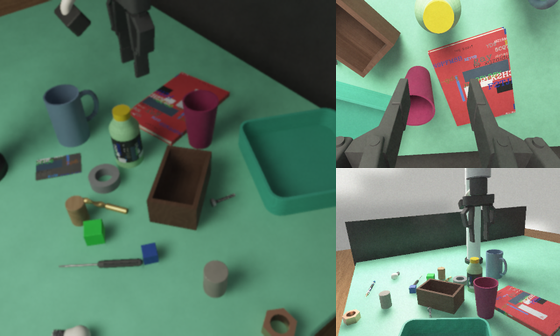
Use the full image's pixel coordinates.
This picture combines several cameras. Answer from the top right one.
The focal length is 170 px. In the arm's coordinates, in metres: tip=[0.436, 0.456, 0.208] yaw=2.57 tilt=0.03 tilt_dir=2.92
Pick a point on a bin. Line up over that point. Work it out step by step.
Bin: pixel (339, 24)
Going straight down, the gripper lands at: (436, 24)
Offset right in the image ≈ -0.157 m
Offset up in the image ≈ 0.000 m
Image right, in the arm's axes = (cos(yaw), sin(yaw)) = (cos(2.57), sin(2.57)) = (-0.841, 0.541)
Image up, in the arm's axes = (-sin(yaw), cos(yaw)) = (-0.541, -0.841)
Move = offset right * image right + offset up * image up = -0.157 * (-0.841, 0.541) + 0.000 * (-0.541, -0.841) = (0.132, -0.085) m
Goal = tip + move = (0.436, 0.456) + (0.132, -0.085) = (0.568, 0.371) m
Length of the move = sqrt(0.132^2 + (-0.085)^2) = 0.157 m
Lined up before the move (within 0.02 m)? 0.157 >= 0.02, so no
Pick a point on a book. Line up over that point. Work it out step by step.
Book: pixel (479, 64)
Going straight down, the gripper lands at: (436, 24)
Offset right in the image ≈ 0.079 m
Offset up in the image ≈ -0.071 m
Image right, in the arm's axes = (cos(yaw), sin(yaw)) = (cos(2.57), sin(2.57)) = (-0.841, 0.541)
Image up, in the arm's axes = (-sin(yaw), cos(yaw)) = (-0.541, -0.841)
Move = offset right * image right + offset up * image up = 0.079 * (-0.841, 0.541) + (-0.071) * (-0.541, -0.841) = (-0.028, 0.102) m
Goal = tip + move = (0.436, 0.456) + (-0.028, 0.102) = (0.408, 0.558) m
Length of the move = sqrt((-0.028)^2 + 0.102^2) = 0.106 m
Lined up before the move (within 0.02 m)? 0.106 >= 0.02, so no
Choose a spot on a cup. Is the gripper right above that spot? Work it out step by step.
Cup: pixel (418, 103)
Going straight down, the gripper lands at: (436, 24)
Offset right in the image ≈ -0.032 m
Offset up in the image ≈ -0.125 m
Image right, in the arm's axes = (cos(yaw), sin(yaw)) = (cos(2.57), sin(2.57)) = (-0.841, 0.541)
Image up, in the arm's axes = (-sin(yaw), cos(yaw)) = (-0.541, -0.841)
Move = offset right * image right + offset up * image up = -0.032 * (-0.841, 0.541) + (-0.125) * (-0.541, -0.841) = (0.095, 0.088) m
Goal = tip + move = (0.436, 0.456) + (0.095, 0.088) = (0.531, 0.544) m
Length of the move = sqrt(0.095^2 + 0.088^2) = 0.129 m
Lined up (within 0.02 m)? 0.129 >= 0.02, so no
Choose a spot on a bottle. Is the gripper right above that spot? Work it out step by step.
Bottle: pixel (438, 8)
Going straight down, the gripper lands at: (436, 24)
Offset right in the image ≈ 0.000 m
Offset up in the image ≈ 0.044 m
Image right, in the arm's axes = (cos(yaw), sin(yaw)) = (cos(2.57), sin(2.57)) = (-0.841, 0.541)
Image up, in the arm's axes = (-sin(yaw), cos(yaw)) = (-0.541, -0.841)
Move = offset right * image right + offset up * image up = 0.000 * (-0.841, 0.541) + 0.044 * (-0.541, -0.841) = (-0.024, -0.037) m
Goal = tip + move = (0.436, 0.456) + (-0.024, -0.037) = (0.412, 0.419) m
Length of the move = sqrt((-0.024)^2 + (-0.037)^2) = 0.044 m
Lined up (within 0.02 m)? 0.044 >= 0.02, so no
